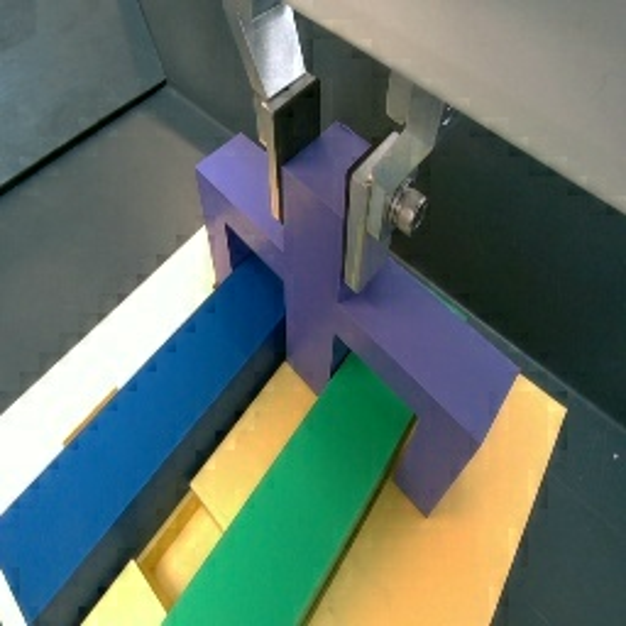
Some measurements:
(1) whats closer to the camera the spot at pixel 385,392 or the spot at pixel 50,390
Reply in plain English.
Solution: Between the spot at pixel 385,392 and the spot at pixel 50,390, the one that comes first in depth is the spot at pixel 385,392.
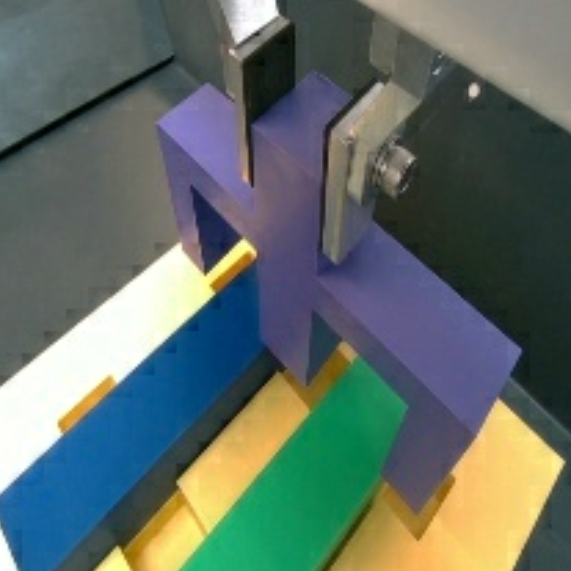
(2) whats closer to the camera the spot at pixel 324,153 or the spot at pixel 1,235
Reply in plain English.
Solution: Between the spot at pixel 324,153 and the spot at pixel 1,235, the one that comes first in depth is the spot at pixel 324,153.
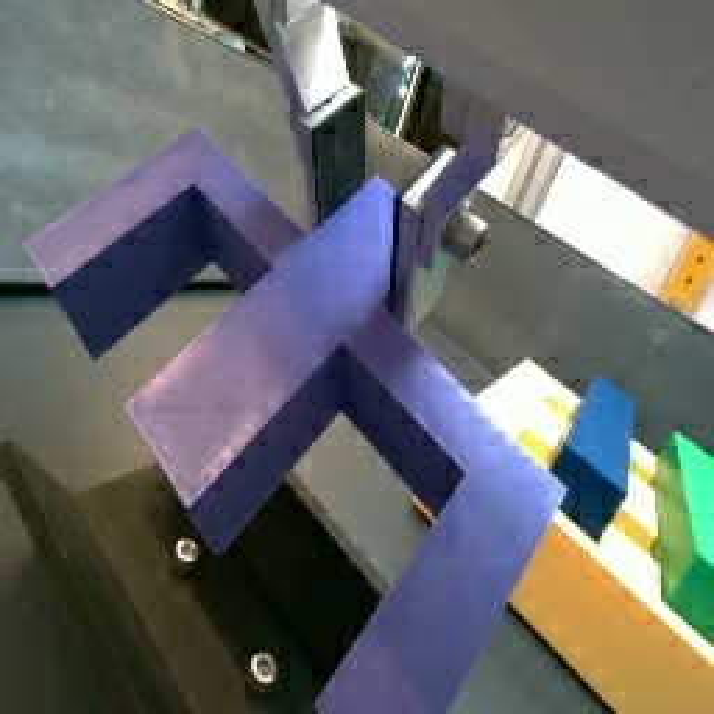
(3) whats closer to the camera the spot at pixel 352,291 or the spot at pixel 679,637
Reply in plain English.
Solution: Between the spot at pixel 352,291 and the spot at pixel 679,637, the one that comes first in depth is the spot at pixel 352,291.
